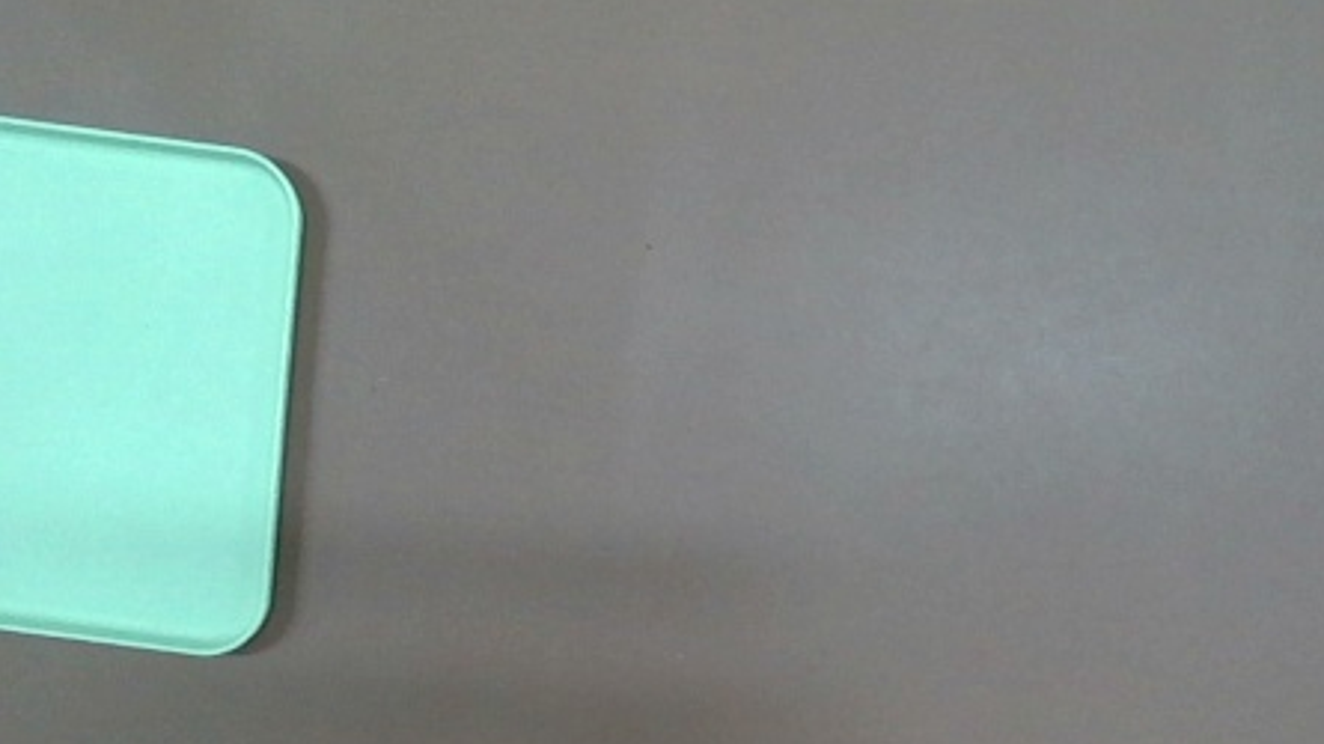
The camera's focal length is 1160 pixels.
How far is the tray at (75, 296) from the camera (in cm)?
61.3
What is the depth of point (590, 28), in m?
0.58
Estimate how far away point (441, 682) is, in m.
0.62
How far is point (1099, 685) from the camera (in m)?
0.62
